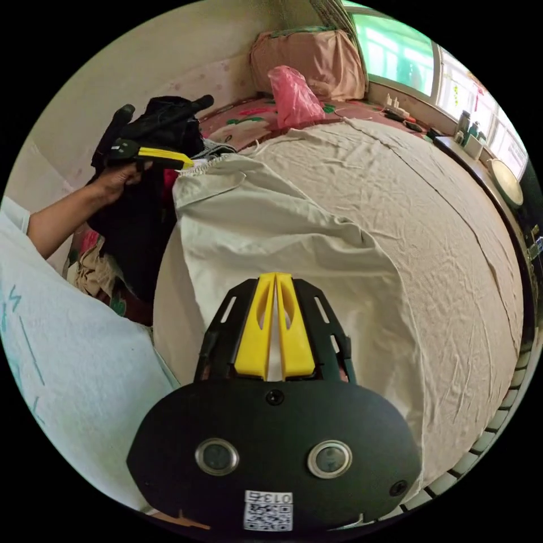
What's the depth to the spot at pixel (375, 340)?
It's roughly 18.0 centimetres from the lens.

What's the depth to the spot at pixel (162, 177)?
It's roughly 27.8 centimetres from the lens.

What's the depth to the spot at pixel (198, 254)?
It's roughly 23.8 centimetres from the lens.

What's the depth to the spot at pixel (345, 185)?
It's roughly 28.0 centimetres from the lens.

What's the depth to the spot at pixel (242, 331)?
It's roughly 7.4 centimetres from the lens.

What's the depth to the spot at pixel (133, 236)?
It's roughly 27.5 centimetres from the lens.

